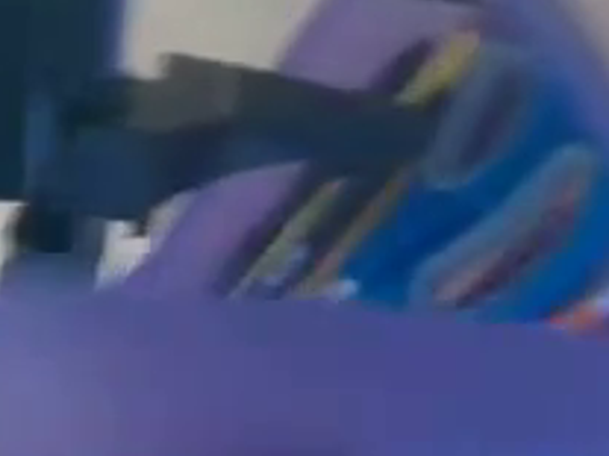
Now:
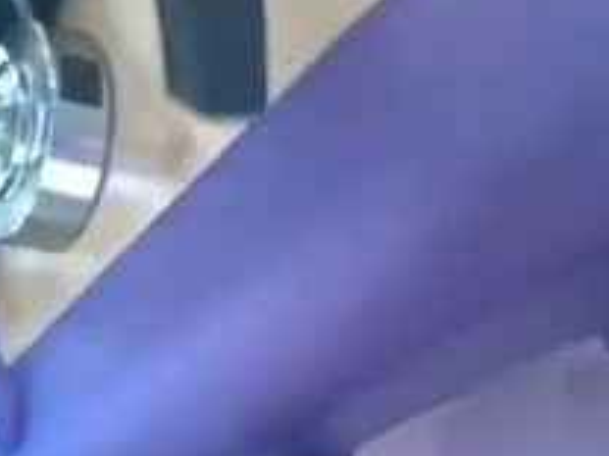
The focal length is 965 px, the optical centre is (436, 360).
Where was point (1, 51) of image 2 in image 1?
out of view
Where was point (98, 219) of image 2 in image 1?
out of view
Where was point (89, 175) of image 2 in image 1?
out of view
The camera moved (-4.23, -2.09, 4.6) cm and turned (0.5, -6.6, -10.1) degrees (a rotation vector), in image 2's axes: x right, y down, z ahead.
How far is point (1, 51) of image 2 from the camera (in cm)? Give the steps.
In image 1: out of view, so can't triangulate
Depth: about 52.9 cm
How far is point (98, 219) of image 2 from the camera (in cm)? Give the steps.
In image 1: out of view, so can't triangulate
Depth: about 51.9 cm
